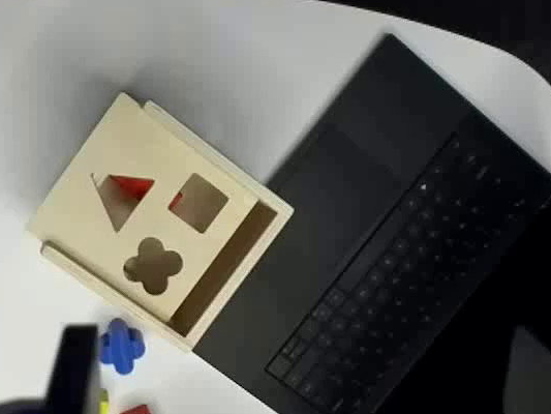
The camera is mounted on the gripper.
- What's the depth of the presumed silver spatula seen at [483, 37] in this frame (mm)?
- I can't tell, because I don't see any presumed silver spatula.
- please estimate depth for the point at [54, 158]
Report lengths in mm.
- The camera is separated from the point at [54, 158] by 659 mm.
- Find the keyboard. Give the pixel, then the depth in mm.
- [391, 278], 759 mm
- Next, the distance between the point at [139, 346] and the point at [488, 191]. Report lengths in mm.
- The distance of the point at [139, 346] from the point at [488, 191] is about 368 mm.
